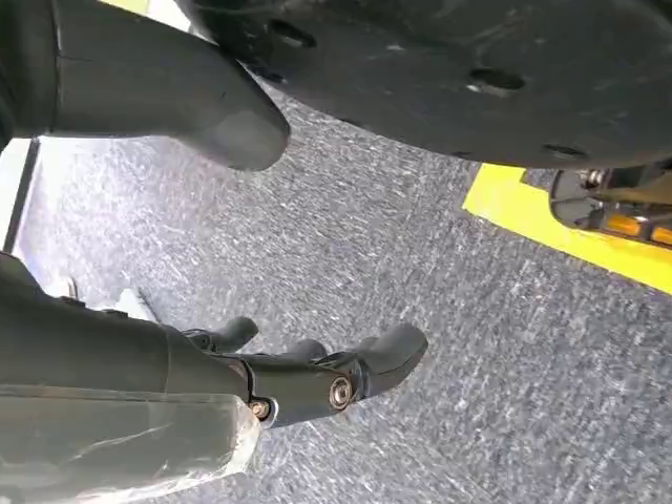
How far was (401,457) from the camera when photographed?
2.474ft

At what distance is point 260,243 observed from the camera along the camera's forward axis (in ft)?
3.872

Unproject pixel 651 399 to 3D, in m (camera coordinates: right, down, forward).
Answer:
(0.358, 0.169, 0.539)

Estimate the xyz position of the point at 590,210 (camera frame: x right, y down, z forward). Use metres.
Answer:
(0.306, -0.050, 0.569)

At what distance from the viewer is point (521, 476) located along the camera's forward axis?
0.623 m

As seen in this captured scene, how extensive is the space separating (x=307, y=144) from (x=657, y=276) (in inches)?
28.84

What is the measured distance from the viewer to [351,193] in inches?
36.83

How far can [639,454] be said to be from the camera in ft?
1.772

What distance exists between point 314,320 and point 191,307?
599 millimetres

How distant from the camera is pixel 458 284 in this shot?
28.52 inches

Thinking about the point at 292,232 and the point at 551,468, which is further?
the point at 292,232

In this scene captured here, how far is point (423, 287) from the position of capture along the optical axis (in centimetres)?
77.1

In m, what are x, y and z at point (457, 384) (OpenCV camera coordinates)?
(0.183, 0.202, 0.703)

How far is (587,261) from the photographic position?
0.598 metres

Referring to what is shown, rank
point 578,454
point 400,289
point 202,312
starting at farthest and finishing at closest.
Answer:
point 202,312 > point 400,289 > point 578,454

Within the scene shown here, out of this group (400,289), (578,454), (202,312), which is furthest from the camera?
(202,312)

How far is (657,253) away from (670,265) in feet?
0.058

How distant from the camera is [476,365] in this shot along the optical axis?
686mm

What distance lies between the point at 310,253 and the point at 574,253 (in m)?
0.554

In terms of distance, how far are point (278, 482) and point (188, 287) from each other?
73.1 centimetres

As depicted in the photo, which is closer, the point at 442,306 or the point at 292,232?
the point at 442,306

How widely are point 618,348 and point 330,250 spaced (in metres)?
0.552

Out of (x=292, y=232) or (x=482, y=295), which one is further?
(x=292, y=232)
